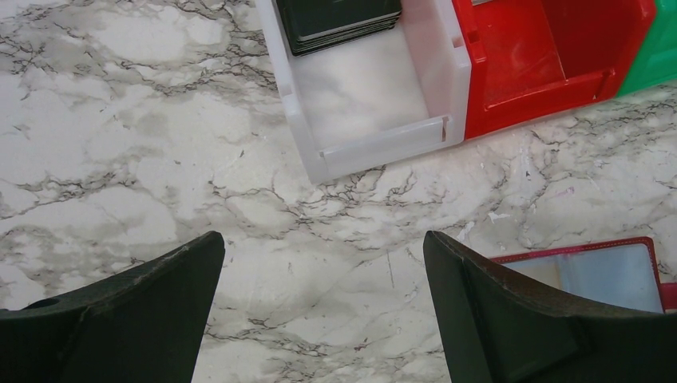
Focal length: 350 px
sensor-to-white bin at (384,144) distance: 0.250 m
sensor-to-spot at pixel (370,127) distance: 0.289 m
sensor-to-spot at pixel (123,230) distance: 0.289 m
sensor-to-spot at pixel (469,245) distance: 0.288 m
